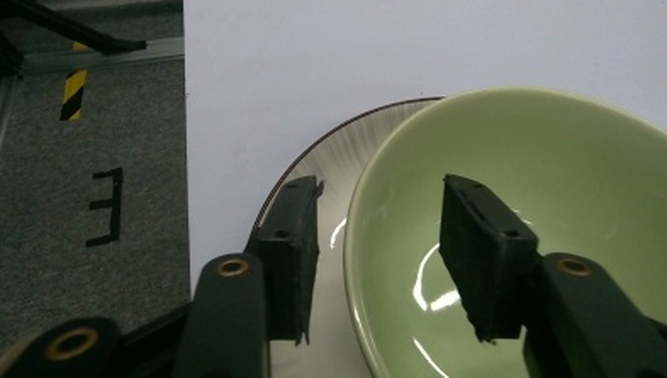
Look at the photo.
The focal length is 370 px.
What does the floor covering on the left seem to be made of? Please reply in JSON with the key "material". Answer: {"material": "carpet"}
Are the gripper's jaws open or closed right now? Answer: The gripper's jaws are open, with a gap between them.
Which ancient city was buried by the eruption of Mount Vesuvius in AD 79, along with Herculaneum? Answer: Pompeii
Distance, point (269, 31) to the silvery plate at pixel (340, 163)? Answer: Just about 12.8 cm.
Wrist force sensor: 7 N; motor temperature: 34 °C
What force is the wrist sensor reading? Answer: 7 N
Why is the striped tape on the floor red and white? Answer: The striped tape on the floor is actually yellow and black.
